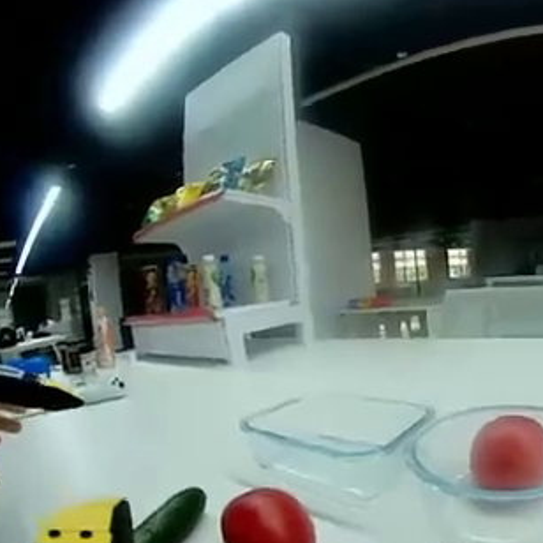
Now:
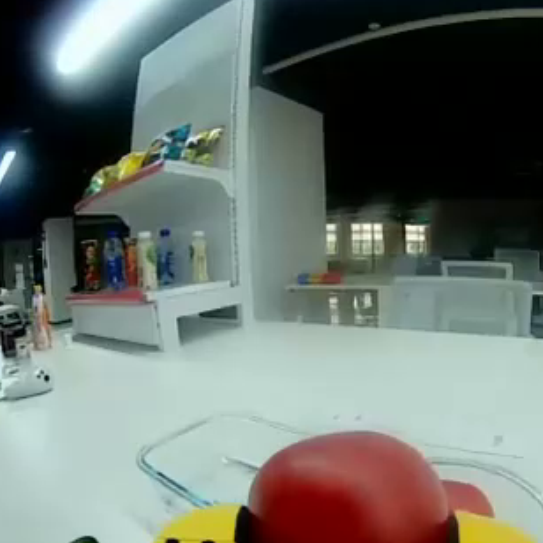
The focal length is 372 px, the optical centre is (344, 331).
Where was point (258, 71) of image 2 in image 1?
[298, 104]
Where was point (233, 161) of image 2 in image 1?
[287, 189]
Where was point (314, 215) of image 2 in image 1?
[360, 243]
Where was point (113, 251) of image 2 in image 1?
[176, 274]
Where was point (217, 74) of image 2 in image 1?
[263, 109]
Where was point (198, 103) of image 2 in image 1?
[246, 136]
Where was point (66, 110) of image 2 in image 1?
[109, 147]
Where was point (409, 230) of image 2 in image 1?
[452, 254]
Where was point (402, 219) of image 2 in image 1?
[444, 244]
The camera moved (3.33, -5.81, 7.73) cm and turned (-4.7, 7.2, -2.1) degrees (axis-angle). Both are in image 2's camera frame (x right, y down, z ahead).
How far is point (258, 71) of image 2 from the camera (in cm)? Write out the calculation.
In image 1: (298, 104)
Lens distortion: too large to triangulate
Estimated depth ≈ 268.8 cm
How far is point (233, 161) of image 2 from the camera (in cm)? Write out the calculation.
In image 1: (287, 189)
Lens distortion: too large to triangulate
Estimated depth ≈ 114.2 cm
